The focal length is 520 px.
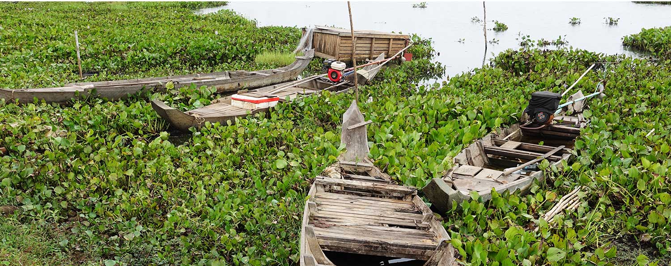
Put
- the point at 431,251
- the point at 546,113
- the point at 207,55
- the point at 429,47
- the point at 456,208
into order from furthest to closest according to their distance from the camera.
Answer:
1. the point at 429,47
2. the point at 207,55
3. the point at 546,113
4. the point at 456,208
5. the point at 431,251

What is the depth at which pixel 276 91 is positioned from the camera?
33.4ft

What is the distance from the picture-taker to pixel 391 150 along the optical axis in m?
6.32

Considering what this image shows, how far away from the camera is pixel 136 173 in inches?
240

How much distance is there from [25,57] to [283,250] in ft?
30.4

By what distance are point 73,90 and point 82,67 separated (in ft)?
12.3

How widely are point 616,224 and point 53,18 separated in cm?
1726

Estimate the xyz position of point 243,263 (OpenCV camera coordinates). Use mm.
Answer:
(-856, 1218, 4863)

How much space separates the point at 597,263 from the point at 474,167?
206 cm

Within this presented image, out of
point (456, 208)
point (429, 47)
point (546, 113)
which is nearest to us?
point (456, 208)

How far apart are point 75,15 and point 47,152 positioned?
47.3 ft

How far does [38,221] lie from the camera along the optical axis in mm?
5129

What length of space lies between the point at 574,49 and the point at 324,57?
357 inches

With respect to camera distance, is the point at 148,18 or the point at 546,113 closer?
the point at 546,113

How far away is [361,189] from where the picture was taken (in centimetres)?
559

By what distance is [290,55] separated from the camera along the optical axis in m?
13.9

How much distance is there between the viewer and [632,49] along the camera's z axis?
18000 mm

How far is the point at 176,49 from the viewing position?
12938 mm

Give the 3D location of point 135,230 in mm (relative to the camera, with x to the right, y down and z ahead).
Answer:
(-1961, 958, 5117)

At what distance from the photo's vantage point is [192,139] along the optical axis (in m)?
7.78

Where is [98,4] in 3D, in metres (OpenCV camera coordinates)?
(-10.76, -5.83, 23.69)

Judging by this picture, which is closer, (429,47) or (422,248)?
(422,248)

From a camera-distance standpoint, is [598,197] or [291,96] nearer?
[598,197]
